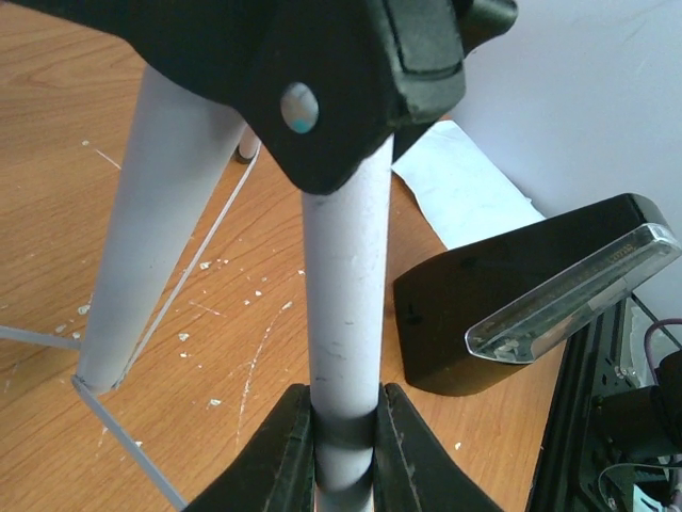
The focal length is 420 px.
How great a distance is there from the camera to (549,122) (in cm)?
61.4

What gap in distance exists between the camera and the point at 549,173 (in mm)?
646

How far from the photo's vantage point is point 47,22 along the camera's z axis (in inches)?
13.25

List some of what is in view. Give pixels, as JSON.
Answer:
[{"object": "thin wire brace", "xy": [176, 289]}]

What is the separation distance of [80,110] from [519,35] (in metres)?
0.57

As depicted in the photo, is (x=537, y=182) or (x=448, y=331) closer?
(x=448, y=331)

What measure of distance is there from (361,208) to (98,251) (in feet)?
0.86

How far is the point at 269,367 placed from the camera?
0.947ft

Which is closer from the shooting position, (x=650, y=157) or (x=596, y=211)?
(x=596, y=211)

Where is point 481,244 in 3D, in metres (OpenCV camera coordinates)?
(0.112, -0.010, 0.326)

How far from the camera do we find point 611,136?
1.905 ft

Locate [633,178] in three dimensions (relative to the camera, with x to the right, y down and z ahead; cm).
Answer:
(42.3, -11.2, 59.0)

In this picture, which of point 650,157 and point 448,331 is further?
point 650,157

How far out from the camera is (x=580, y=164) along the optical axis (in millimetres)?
618

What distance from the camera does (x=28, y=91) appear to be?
0.975ft

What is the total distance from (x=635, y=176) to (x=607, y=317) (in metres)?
0.20

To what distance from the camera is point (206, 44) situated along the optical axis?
2.46 inches

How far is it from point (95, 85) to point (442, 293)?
1.067 feet
